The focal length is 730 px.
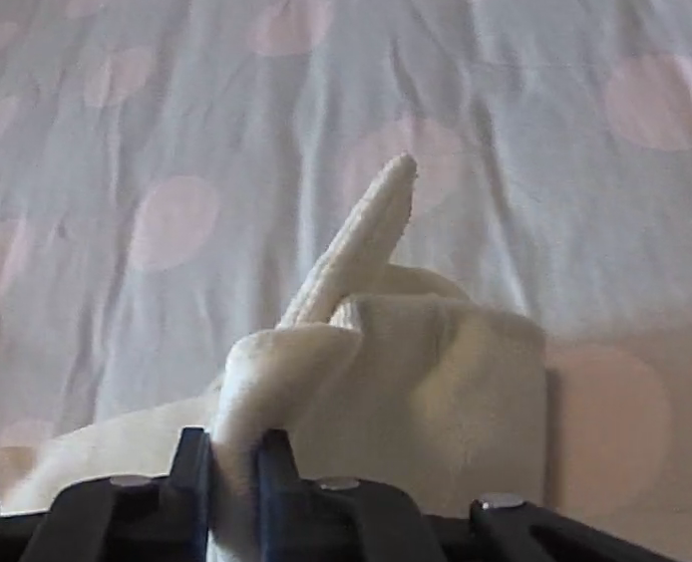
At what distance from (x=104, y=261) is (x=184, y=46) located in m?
0.203

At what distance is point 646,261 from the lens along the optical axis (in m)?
0.313

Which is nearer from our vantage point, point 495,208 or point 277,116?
point 495,208

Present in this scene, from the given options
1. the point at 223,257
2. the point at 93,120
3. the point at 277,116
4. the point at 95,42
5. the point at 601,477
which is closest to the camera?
the point at 601,477

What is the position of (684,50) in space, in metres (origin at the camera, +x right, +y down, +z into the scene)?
(0.191, -0.124, 0.370)

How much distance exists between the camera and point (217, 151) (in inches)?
18.19

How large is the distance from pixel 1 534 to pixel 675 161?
0.339 metres

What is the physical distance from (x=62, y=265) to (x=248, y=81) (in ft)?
0.579

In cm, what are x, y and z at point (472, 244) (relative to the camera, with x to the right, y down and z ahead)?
(6.0, -1.7, 35.4)

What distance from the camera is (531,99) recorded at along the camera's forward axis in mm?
392

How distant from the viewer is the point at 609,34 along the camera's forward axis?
39.7 centimetres

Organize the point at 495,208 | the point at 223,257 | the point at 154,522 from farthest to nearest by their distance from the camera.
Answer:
the point at 223,257
the point at 495,208
the point at 154,522

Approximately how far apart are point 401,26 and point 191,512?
0.427 meters

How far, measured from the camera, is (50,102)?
1.932ft

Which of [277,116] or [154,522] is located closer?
[154,522]

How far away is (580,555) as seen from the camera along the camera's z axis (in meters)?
0.079

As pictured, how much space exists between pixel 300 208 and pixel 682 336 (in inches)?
8.42

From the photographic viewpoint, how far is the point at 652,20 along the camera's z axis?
1.279 ft

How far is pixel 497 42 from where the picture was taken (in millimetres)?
427

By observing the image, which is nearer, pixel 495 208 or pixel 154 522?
pixel 154 522

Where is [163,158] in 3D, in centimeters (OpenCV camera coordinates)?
(-12.0, -8.1, 48.1)

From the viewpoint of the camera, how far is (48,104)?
1.930 feet

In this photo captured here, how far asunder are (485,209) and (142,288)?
0.199m
